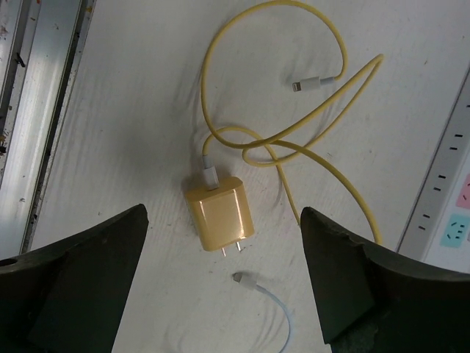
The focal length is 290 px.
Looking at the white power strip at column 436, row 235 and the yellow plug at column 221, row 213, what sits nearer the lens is the yellow plug.
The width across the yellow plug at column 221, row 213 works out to 4.0 centimeters.
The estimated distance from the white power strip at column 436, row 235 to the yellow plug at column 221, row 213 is 22.4 centimeters.
